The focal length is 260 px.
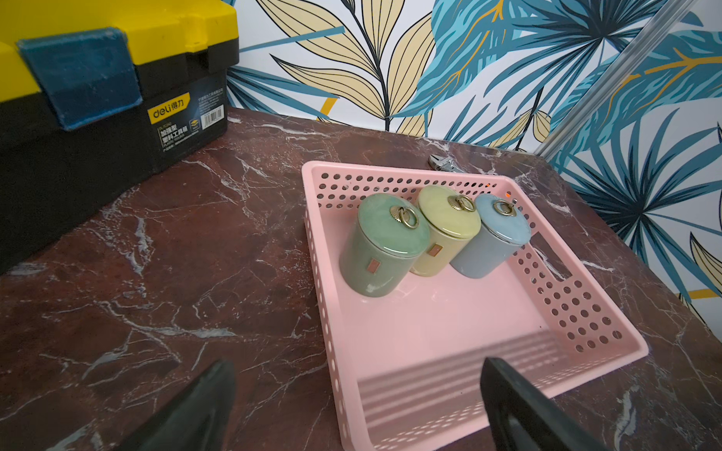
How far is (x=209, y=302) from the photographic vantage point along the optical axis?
24.9 centimetres

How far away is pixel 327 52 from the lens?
454 mm

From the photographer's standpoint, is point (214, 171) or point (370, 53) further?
point (370, 53)

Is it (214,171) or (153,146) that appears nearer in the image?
(153,146)

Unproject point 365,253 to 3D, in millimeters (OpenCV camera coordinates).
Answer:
(4, 26, 259)

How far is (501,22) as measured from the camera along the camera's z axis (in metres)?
0.503

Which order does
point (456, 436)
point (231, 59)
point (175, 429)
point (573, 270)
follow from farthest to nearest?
point (573, 270) → point (231, 59) → point (456, 436) → point (175, 429)

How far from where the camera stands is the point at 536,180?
2.131 feet

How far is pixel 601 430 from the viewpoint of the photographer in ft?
0.986

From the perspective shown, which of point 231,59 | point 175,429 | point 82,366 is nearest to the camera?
point 175,429

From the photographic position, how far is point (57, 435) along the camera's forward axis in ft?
0.563

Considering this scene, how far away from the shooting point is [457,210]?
0.984 feet

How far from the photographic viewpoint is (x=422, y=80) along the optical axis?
1.778 ft

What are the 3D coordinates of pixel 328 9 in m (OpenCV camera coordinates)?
(-0.052, -0.323, 0.410)

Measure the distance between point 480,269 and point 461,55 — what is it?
0.418 meters

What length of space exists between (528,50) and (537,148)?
1.070ft

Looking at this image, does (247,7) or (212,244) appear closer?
(212,244)

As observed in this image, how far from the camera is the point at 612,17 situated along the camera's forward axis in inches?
21.93

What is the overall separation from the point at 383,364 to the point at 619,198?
758mm

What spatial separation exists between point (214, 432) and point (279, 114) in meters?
0.479

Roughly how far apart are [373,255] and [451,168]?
361 millimetres

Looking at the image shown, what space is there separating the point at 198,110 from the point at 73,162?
142 mm

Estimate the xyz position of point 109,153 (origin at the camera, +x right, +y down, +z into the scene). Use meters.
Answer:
(-0.241, -0.065, 0.244)
